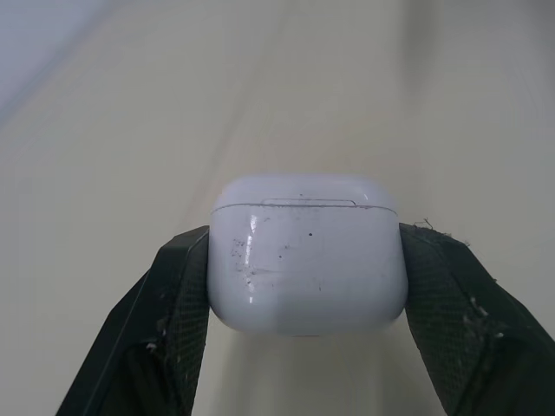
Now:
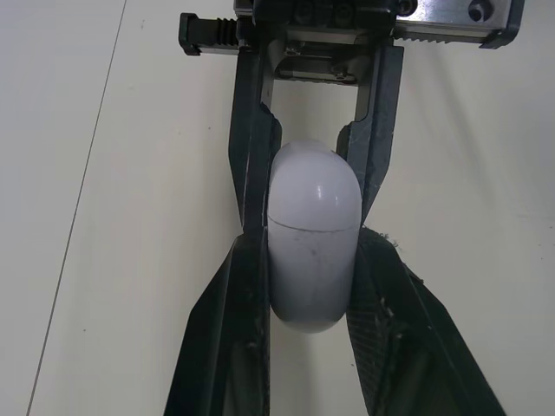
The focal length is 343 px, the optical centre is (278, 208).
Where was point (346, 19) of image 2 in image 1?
moved
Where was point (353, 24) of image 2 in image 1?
moved
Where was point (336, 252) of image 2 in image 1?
moved
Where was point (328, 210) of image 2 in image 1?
moved
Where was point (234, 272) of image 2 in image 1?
on the gripper
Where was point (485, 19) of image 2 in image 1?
out of view
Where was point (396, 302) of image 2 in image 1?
on the gripper
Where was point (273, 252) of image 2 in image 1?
on the gripper
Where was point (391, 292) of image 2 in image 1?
on the gripper
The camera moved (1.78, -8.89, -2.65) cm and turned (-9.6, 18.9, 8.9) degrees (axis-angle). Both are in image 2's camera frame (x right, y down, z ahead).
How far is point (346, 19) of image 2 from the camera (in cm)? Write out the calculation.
In image 1: it moved, so can't triangulate
Estimated depth ≈ 9.8 cm
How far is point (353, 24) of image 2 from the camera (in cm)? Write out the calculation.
In image 1: it moved, so can't triangulate
Estimated depth ≈ 9.8 cm
